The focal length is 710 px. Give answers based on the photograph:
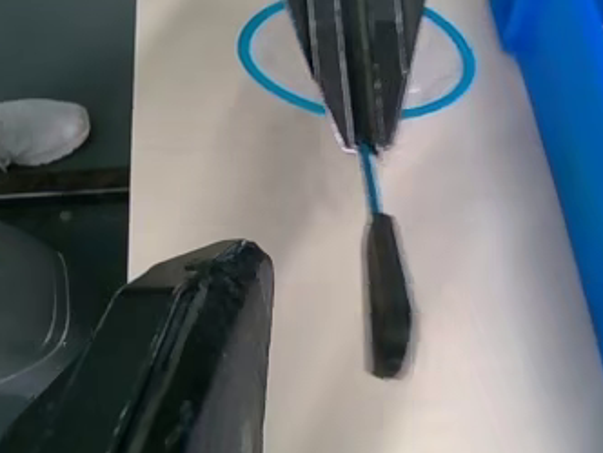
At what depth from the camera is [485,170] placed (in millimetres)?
313

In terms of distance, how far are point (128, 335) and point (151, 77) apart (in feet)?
0.954

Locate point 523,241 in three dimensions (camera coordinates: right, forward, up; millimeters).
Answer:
(96, 298, -7)

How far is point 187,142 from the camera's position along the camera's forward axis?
32.8 cm

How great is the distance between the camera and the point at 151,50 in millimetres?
351

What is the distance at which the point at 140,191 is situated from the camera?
31.8 cm

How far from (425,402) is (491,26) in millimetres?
188

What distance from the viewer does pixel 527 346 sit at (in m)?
0.280

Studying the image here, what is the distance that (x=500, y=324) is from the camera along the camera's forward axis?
0.284 m

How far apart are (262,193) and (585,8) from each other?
154mm

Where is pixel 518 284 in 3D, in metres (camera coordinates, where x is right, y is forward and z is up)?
(0.091, 0.290, -0.025)

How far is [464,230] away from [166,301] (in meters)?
0.243

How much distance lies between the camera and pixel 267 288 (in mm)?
96

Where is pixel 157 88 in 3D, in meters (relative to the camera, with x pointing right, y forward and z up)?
(-0.066, 0.341, 0.064)

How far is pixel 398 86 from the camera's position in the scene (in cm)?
16.1

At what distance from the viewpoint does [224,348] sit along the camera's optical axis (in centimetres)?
7.2

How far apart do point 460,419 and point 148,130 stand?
0.607ft
